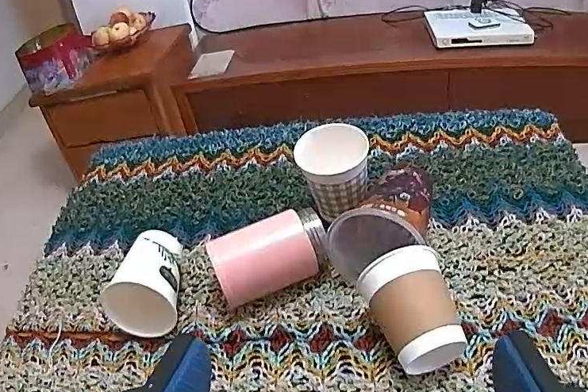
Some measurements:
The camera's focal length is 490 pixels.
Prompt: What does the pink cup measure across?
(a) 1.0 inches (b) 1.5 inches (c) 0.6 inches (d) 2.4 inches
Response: d

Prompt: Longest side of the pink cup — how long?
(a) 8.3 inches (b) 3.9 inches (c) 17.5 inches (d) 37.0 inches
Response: b

